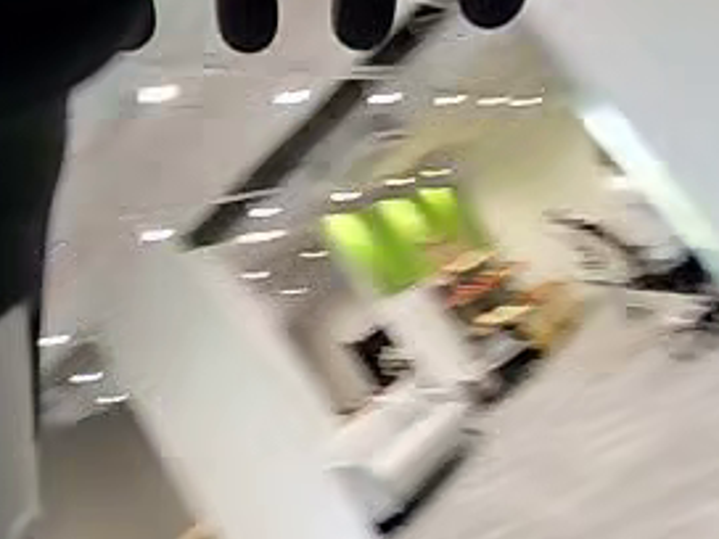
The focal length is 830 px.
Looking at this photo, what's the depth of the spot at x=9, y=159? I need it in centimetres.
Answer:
6.8
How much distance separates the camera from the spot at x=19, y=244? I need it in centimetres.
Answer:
11.4
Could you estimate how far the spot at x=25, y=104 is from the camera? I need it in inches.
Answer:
2.4
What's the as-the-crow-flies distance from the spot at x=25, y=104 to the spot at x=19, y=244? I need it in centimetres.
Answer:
5.7
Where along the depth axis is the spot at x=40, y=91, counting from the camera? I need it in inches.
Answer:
2.4
